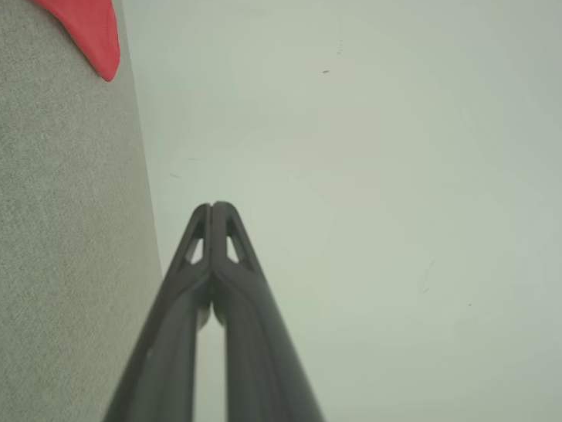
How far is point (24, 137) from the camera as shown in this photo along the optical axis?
0.602 feet

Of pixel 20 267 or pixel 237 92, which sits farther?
pixel 237 92

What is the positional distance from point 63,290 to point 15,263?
0.06 metres

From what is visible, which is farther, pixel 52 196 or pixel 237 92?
pixel 237 92

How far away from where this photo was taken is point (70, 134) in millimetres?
236

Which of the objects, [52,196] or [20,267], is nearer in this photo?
[20,267]

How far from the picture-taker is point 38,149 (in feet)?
0.65

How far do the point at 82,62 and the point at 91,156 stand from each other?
0.235 feet

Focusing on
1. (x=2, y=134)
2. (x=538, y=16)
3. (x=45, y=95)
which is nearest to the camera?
(x=2, y=134)

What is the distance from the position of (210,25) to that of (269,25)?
0.240ft

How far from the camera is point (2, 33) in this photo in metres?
0.16

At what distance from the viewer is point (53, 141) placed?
21.5 centimetres

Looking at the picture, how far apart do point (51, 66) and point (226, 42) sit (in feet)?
0.95

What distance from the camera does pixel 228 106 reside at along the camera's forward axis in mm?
495

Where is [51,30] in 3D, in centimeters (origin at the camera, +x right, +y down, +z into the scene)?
(-14.6, -11.7, 21.1)

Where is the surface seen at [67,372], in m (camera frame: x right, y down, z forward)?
(-0.145, 0.112, 0.230)

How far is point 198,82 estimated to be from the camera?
48.0 cm

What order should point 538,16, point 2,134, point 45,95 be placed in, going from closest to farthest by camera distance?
point 2,134 < point 45,95 < point 538,16

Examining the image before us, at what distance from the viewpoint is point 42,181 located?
200mm

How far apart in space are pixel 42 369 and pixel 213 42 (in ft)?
1.35

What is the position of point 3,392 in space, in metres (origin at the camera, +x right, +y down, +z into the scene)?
(-0.143, 0.096, 0.167)

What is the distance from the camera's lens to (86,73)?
26.7cm

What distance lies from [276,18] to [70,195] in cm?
34.5
